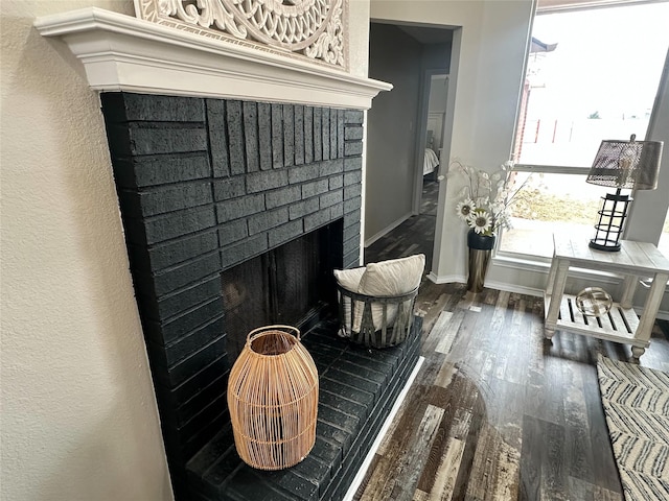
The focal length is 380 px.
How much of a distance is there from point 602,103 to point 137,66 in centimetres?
312

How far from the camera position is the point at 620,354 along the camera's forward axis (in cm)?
235

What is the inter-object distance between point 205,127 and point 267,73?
0.28 metres

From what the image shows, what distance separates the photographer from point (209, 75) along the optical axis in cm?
104

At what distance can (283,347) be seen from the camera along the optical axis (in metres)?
1.34

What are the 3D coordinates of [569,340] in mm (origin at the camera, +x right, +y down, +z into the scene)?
(1533, 591, 2502)

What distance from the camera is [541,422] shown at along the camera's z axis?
181 centimetres

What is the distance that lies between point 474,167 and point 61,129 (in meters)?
2.81

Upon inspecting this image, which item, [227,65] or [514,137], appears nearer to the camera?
[227,65]

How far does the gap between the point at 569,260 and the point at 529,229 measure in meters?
0.88

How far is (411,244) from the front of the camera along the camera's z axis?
441 cm

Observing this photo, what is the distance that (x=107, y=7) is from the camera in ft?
2.87

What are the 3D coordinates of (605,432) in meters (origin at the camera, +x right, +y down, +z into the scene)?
(1.24, 0.84, 1.75)

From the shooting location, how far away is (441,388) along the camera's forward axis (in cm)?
203

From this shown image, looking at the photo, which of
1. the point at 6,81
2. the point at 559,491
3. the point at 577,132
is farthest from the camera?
the point at 577,132

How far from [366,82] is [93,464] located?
171 cm

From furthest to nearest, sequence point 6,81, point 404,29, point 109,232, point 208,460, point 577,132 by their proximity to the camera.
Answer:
point 404,29 → point 577,132 → point 208,460 → point 109,232 → point 6,81

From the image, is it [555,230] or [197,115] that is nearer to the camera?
[197,115]

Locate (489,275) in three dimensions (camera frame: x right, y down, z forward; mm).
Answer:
(1321, 209, 3260)

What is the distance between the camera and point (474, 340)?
8.13 ft

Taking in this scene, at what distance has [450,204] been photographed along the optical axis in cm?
319

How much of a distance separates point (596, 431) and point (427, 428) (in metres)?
0.78

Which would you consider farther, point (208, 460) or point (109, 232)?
point (208, 460)
